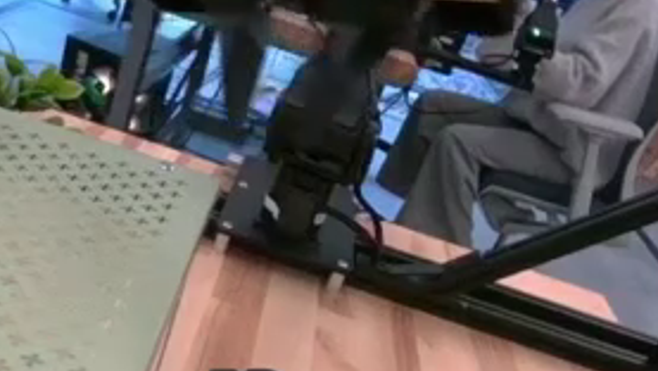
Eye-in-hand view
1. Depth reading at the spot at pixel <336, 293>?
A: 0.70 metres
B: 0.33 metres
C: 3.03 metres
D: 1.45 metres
A
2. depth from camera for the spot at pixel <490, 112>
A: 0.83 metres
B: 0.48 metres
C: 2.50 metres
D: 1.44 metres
C
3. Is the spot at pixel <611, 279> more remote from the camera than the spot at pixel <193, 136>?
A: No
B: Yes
B
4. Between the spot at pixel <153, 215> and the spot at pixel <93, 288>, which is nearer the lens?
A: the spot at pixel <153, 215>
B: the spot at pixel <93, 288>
B
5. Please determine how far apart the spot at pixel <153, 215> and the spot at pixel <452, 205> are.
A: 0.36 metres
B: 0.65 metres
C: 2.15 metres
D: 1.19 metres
C
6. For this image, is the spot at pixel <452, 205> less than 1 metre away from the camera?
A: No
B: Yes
A
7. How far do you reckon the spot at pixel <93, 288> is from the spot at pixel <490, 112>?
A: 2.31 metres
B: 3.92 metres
A
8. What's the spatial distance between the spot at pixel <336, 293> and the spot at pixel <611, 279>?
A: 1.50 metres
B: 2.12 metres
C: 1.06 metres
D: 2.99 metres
D
